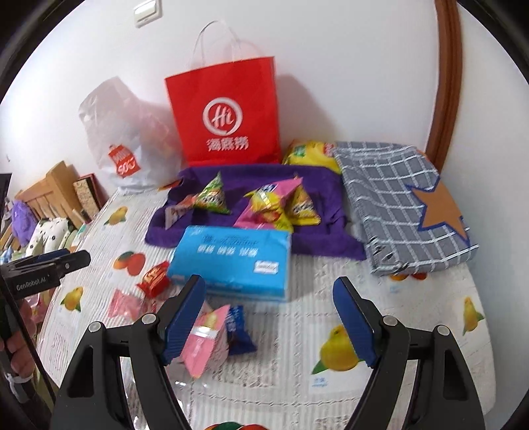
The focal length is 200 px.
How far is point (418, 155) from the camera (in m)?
0.369
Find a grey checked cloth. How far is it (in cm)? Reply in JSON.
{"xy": [379, 172], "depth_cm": 39.8}
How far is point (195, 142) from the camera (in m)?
0.418
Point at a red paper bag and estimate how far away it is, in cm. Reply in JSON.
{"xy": [224, 106], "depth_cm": 35.3}
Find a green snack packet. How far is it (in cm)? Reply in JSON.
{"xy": [210, 199], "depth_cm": 36.0}
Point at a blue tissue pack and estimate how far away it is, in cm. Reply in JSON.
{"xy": [237, 262], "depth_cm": 23.8}
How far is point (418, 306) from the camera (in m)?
0.223
